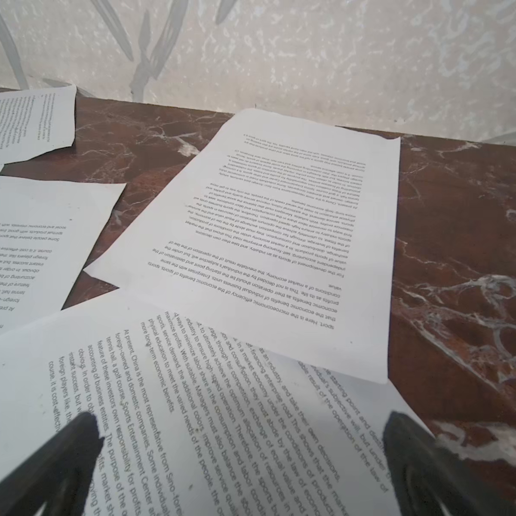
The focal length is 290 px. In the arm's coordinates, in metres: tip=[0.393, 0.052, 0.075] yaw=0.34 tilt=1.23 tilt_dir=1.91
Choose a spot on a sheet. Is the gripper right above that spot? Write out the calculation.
Sheet: pixel (259, 248)
Where the gripper would land: (235, 469)
Error right in the image ≈ 0.020 m
Error up in the image ≈ 0.139 m
Image right, in the arm's axes = (cos(yaw), sin(yaw)) = (cos(0.34), sin(0.34)) = (0.943, 0.333)
Image up, in the arm's axes = (-sin(yaw), cos(yaw)) = (-0.333, 0.943)
Move = error right · image right + error up · image up = 0.020 · (0.943, 0.333) + 0.139 · (-0.333, 0.943) = (-0.027, 0.138) m
New position = tip + move = (0.393, 0.052) + (-0.027, 0.138) = (0.366, 0.190) m
Length of the move = √((-0.027)² + 0.138²) = 0.141 m
Lined up (within 0.02 m)? 0.141 ≥ 0.02, so no
